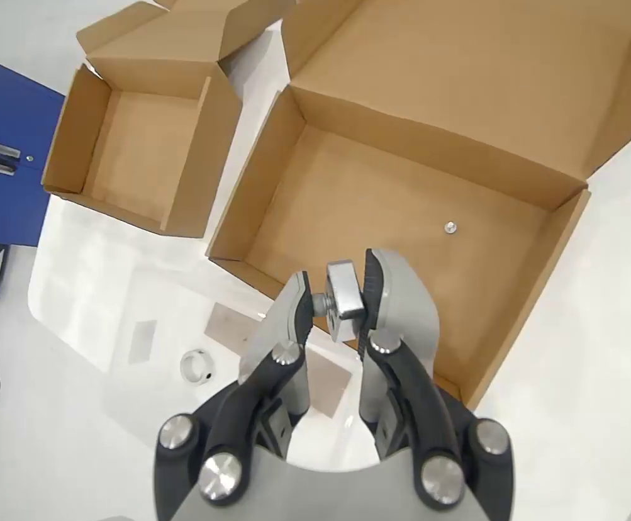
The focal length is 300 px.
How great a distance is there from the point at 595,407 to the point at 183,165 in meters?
0.516

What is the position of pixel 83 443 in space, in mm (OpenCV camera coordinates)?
(-1175, 925, 1438)

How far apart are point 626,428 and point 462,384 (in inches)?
5.97

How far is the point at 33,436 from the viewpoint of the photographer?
1.591m

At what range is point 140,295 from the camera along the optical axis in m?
0.370

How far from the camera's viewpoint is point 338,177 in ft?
1.210

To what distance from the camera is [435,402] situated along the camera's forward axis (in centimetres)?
7.0

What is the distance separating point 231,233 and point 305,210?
3.76 inches

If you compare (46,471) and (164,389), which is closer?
(164,389)

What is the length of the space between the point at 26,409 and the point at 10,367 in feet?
0.962

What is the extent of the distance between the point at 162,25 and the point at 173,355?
560mm

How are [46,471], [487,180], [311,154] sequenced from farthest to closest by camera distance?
[46,471] > [311,154] > [487,180]

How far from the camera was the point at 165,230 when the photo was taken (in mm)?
389

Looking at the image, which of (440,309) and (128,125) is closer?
(440,309)

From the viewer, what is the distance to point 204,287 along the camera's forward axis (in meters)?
0.435

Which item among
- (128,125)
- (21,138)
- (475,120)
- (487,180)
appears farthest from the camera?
(21,138)

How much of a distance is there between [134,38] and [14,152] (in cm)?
95.4

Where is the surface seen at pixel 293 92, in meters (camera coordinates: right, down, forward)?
(-0.022, -0.189, 0.343)

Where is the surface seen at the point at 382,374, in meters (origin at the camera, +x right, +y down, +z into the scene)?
(0.020, 0.032, 0.082)

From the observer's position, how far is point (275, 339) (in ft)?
0.314

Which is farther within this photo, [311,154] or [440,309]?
[311,154]

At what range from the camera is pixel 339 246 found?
1.182ft

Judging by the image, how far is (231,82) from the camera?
1.477 feet
